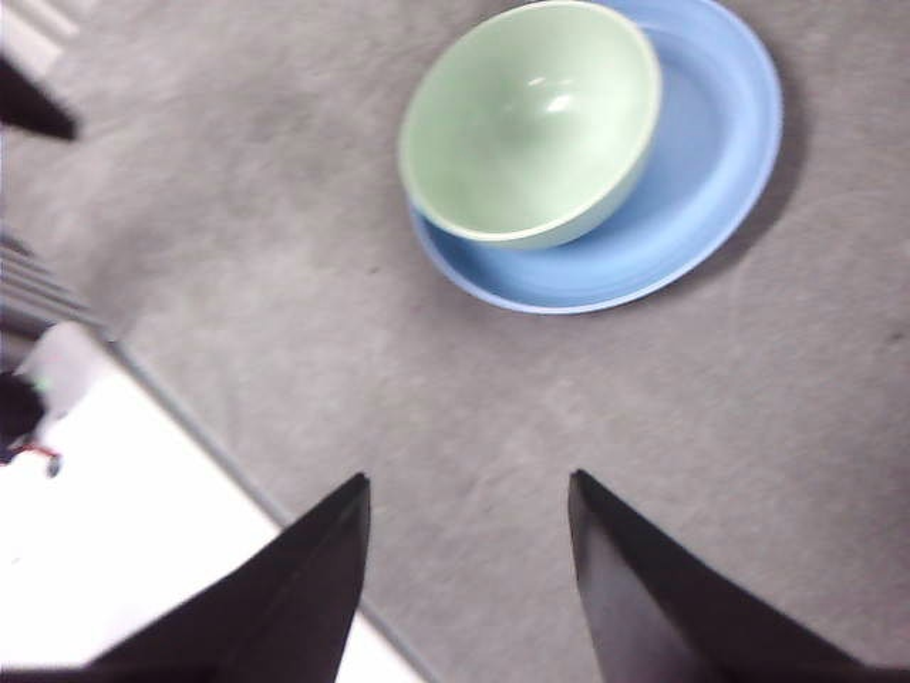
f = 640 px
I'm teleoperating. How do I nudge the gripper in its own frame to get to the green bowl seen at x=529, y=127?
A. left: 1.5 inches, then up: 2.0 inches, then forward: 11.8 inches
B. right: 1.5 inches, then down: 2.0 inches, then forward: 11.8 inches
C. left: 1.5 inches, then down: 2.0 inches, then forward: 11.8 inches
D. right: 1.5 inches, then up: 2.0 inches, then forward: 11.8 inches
D
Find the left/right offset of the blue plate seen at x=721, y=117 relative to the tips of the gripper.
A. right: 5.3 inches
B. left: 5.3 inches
A
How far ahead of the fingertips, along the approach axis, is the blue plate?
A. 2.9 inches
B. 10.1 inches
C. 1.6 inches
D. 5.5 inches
B
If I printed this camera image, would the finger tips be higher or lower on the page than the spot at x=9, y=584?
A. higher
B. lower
A
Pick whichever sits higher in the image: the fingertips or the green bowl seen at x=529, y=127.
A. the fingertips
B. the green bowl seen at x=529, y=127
B
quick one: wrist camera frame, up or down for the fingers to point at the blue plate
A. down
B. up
B
